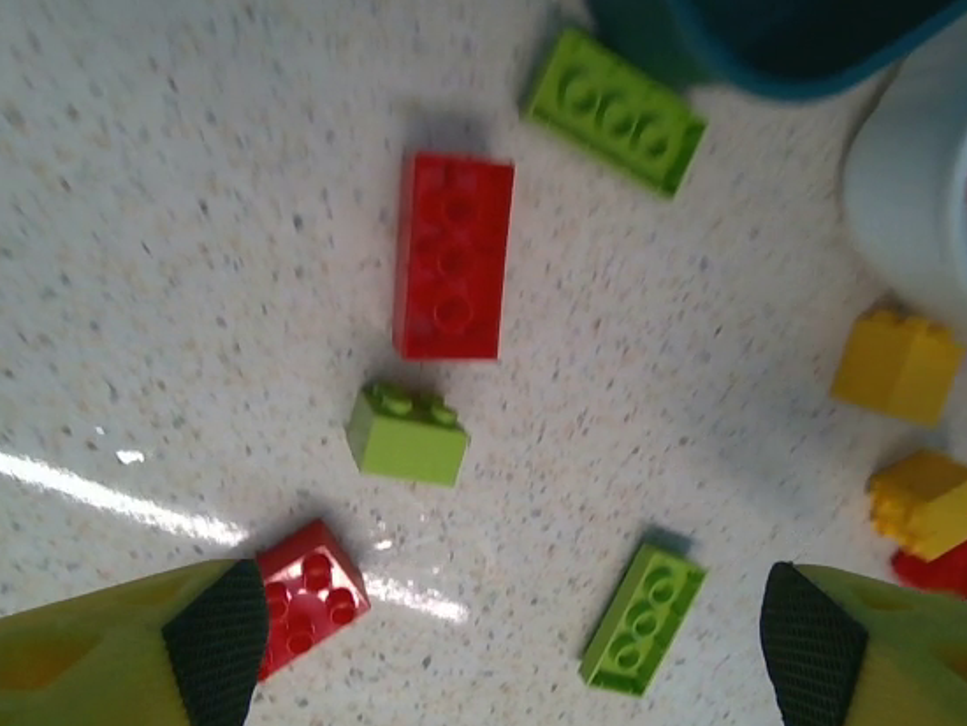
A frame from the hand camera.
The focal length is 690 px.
Scanning the image left to right, which of the flat green brick @ (640, 614) or the long red brick @ (452, 255) would the arm reach last?
=> the flat green brick
If you convert top-origin pixel y to y-up coordinates using y' = height - y, which has the larger y', the small green brick @ (407, 433) or the long red brick @ (452, 255)?
=> the long red brick
Would the left-right distance between the flat green brick @ (640, 614) and the small green brick @ (407, 433) start shrinking if the flat green brick @ (640, 614) rolled toward the right of the picture?
=> no
Trimming the image upward from its lower edge, which of the long red brick @ (452, 255) or the flat green brick @ (640, 614) is the last to be trimmed off?
=> the long red brick
